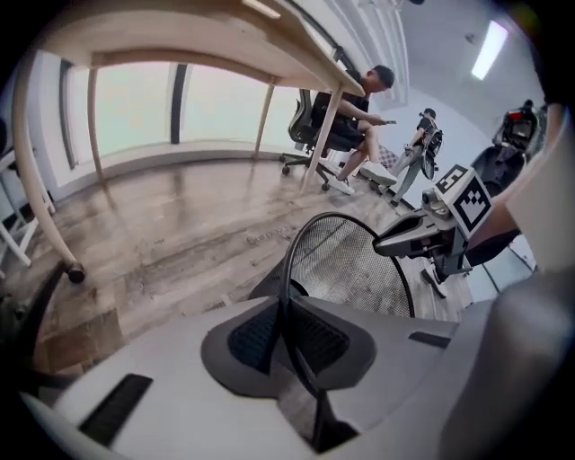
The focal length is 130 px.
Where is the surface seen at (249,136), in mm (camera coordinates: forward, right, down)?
(1325, -402, -1067)

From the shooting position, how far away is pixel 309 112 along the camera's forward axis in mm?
906

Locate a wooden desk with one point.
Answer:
(225,37)

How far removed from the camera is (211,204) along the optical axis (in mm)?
576

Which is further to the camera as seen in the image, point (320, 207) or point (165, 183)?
point (320, 207)

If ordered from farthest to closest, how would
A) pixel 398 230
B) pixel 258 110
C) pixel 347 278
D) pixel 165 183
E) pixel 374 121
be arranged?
pixel 258 110 > pixel 374 121 > pixel 165 183 > pixel 347 278 > pixel 398 230

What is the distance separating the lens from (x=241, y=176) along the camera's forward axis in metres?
0.861

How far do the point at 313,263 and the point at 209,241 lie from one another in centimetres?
39.5

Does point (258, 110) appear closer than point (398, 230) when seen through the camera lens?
No

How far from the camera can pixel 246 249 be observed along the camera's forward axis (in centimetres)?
47.0

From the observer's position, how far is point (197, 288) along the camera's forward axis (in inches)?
12.60

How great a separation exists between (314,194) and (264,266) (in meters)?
0.760

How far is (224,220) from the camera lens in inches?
20.99

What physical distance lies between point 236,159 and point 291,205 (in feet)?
2.390

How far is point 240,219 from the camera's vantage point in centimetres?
56.6

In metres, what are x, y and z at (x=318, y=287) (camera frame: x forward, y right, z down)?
(0.446, 0.118, 0.203)

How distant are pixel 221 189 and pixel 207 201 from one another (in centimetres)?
14.1

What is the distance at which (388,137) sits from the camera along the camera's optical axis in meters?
2.172
